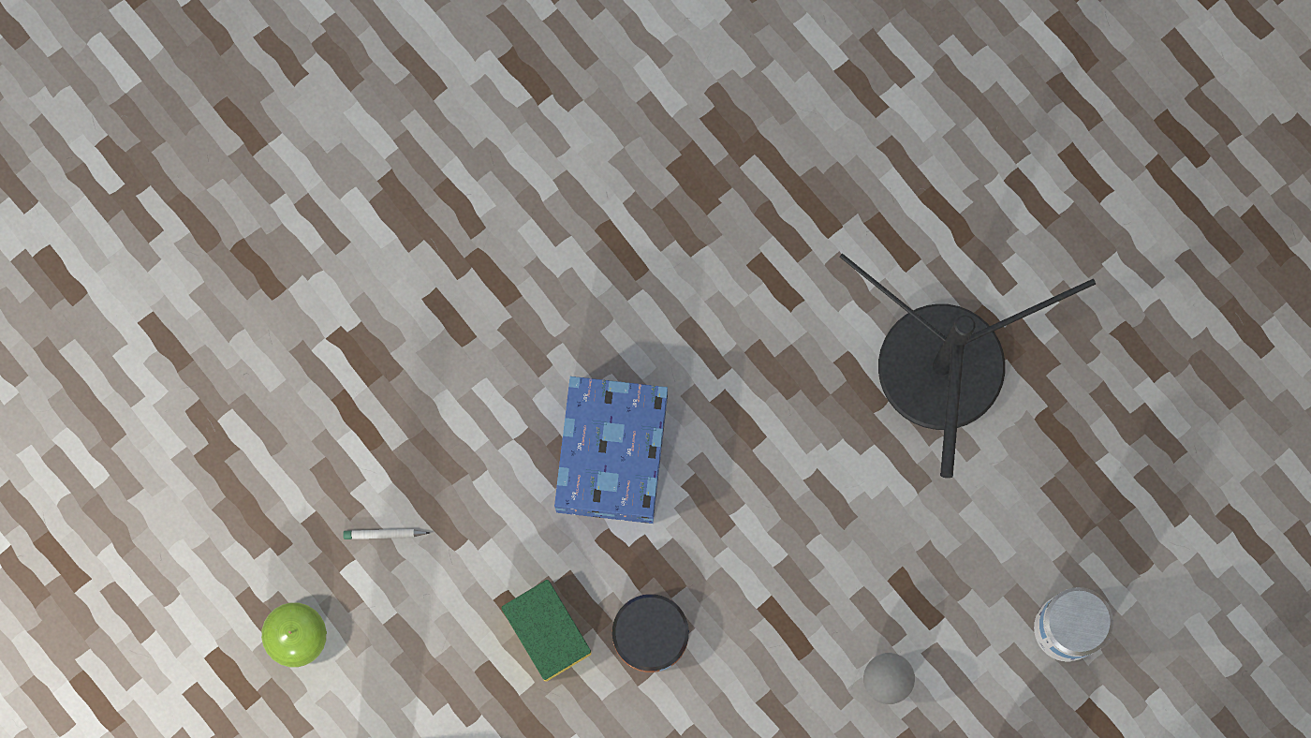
**Checking: how far is the can at (1073, 624) from my camera right now? Use feet.**
It's about 11.2 feet away.

**Find the distance between the box at (611, 450) and the camera. Use feet.**
Depth: 11.5 feet.

**What's the distance from my viewpoint to the ball at (889, 678)? Use feet.**
Somewhere near 11.4 feet.

**Report the point-to-point distance between the can at (1073, 624) and the spot at pixel (734, 628). Use feet.**
~1.2 feet

